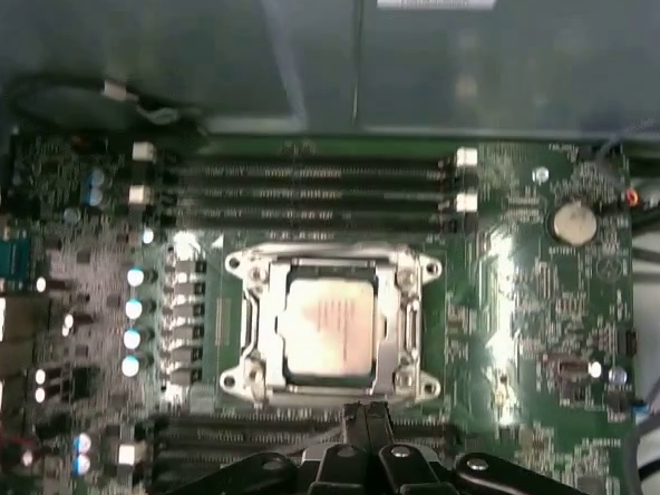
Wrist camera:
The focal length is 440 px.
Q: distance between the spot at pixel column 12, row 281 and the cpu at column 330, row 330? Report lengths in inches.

6.0 in

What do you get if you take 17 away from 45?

28

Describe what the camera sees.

The view looks down on a green circuit board with a processor sitting in a metal-framed socket near the middle. Long dark memory slots run above and below the socket, and many small components surround it. The dark tips of a gripper come in from the bottom edge.

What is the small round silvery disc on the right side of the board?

It looks like a coin cell battery.

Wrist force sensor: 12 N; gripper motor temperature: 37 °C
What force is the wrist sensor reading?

The wrist force sensor reads 12 N.

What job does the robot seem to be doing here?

Working on a computer motherboard, perhaps handling its processor

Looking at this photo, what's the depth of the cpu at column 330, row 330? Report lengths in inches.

7.9 in

